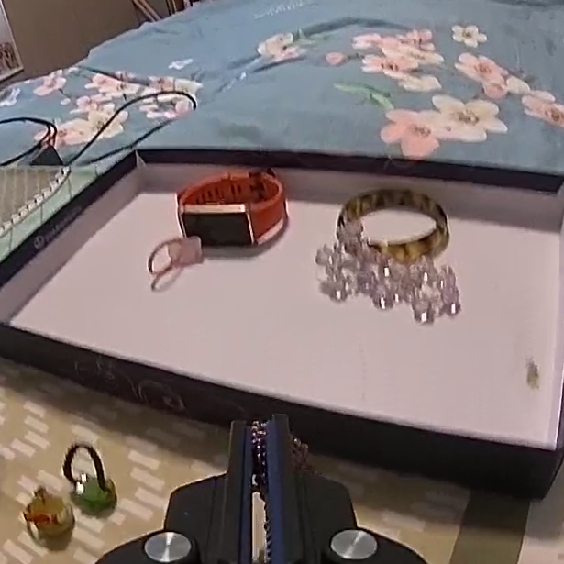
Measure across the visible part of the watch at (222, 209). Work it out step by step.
True size ≈ 6.2 cm
Opposite edges: (178, 211), (285, 207)
Apparent size = √((285 − 178)² + (211 − 207)²) = 107 px
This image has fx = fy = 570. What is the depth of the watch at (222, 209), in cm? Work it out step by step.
Depth = focal length × true size / apparent size = 570 × 6.2 / 107 = 33.0 cm
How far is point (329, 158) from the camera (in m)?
0.34
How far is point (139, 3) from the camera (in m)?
2.69
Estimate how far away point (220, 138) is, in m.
0.59
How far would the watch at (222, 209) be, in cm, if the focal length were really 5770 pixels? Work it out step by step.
Depth = focal length × true size / apparent size = 5770 × 6.2 / 107 = 334.3 cm
